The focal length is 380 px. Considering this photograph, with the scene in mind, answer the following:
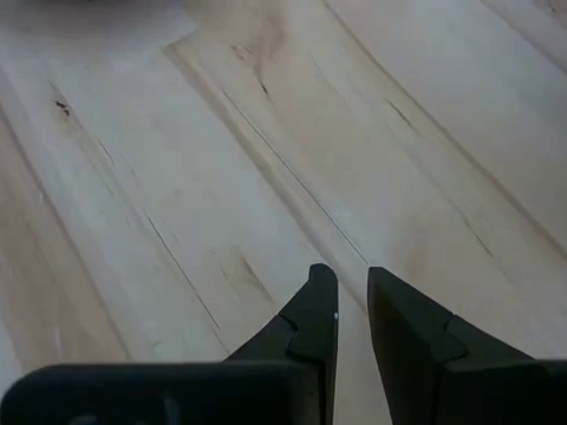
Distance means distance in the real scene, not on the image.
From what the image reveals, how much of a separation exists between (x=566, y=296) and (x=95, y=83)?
21.3 cm

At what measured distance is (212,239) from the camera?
0.489ft

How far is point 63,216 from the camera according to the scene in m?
0.162

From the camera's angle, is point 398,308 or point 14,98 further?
point 14,98

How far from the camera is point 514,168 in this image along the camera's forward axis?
142mm

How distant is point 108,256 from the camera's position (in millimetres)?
153

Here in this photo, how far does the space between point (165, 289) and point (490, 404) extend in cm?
12.2

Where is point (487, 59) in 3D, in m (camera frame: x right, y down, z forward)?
(0.089, -0.067, 0.161)

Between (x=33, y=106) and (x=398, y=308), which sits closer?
(x=398, y=308)

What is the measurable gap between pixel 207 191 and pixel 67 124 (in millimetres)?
75

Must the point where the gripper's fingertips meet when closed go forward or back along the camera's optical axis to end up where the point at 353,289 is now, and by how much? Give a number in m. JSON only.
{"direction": "forward", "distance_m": 0.027}

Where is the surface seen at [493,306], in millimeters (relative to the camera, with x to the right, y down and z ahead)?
(72, 32, 126)

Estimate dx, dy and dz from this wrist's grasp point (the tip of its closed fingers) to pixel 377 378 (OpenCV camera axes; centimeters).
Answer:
(1.1, 3.5, 1.5)

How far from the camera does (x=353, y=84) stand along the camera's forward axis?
16.5 centimetres

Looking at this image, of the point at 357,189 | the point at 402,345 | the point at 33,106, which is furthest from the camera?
the point at 33,106

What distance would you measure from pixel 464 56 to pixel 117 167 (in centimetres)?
15.7

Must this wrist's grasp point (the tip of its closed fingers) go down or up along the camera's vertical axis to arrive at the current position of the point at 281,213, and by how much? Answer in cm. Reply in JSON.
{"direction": "up", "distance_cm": 1.9}

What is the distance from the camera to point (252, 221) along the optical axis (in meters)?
0.149

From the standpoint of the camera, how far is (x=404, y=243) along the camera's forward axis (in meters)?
0.138

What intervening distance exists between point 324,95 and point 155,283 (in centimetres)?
10.3

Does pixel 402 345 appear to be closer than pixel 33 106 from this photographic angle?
Yes

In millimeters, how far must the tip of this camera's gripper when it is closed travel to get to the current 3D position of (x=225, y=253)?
57

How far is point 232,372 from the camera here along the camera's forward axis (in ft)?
0.118

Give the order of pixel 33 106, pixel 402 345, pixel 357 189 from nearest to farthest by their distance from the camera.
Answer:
pixel 402 345 < pixel 357 189 < pixel 33 106

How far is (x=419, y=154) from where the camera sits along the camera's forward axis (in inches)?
5.88

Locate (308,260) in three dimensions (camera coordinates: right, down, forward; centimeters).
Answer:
(1.0, 1.8, 14.1)
